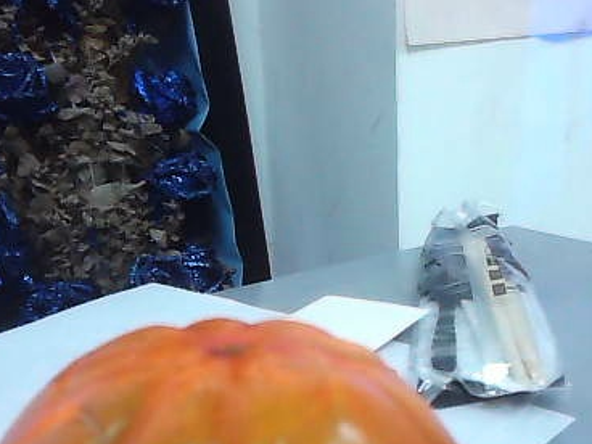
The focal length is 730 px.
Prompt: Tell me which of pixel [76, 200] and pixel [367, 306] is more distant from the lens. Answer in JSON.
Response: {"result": "pixel [76, 200]"}

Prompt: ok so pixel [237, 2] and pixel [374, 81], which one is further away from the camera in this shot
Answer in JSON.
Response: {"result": "pixel [237, 2]"}

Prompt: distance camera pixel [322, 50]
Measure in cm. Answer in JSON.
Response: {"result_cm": 61.1}

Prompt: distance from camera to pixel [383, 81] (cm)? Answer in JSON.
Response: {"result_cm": 55.3}

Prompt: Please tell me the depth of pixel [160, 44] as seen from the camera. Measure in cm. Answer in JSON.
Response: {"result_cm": 54.1}

